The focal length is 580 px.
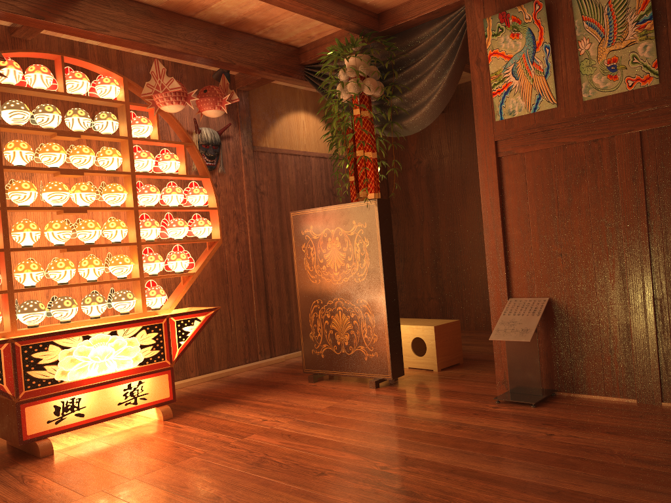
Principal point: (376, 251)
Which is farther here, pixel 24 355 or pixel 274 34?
pixel 274 34

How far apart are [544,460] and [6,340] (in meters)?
2.64

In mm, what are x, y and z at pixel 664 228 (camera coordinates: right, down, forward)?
(1453, -117, 2916)

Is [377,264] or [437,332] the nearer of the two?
[377,264]

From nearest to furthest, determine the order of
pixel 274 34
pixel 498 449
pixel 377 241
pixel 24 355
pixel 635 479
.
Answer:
pixel 635 479 < pixel 498 449 < pixel 24 355 < pixel 377 241 < pixel 274 34

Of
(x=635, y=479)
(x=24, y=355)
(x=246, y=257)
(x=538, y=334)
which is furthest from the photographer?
(x=246, y=257)

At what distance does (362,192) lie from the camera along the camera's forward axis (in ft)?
13.0

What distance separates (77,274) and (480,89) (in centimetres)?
292

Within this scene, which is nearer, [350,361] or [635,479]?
[635,479]

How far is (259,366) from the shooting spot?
491 cm

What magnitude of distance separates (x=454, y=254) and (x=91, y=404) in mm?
3818

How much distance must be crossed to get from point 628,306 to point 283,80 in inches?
117

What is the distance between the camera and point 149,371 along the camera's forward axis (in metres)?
3.49

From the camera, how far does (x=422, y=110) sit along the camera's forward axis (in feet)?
12.6

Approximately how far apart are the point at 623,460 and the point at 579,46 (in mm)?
2086

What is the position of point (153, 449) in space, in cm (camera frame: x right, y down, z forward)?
(-113, 100, 293)

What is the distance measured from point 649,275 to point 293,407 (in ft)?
7.06

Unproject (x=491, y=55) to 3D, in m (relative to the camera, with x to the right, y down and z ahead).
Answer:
(0.68, -1.16, 3.42)

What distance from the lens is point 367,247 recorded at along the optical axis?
12.7 ft

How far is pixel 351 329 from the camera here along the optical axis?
3.99 metres

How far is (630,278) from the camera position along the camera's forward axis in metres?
3.03

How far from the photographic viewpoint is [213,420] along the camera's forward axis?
3.39 m

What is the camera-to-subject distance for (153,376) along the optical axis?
11.5 feet
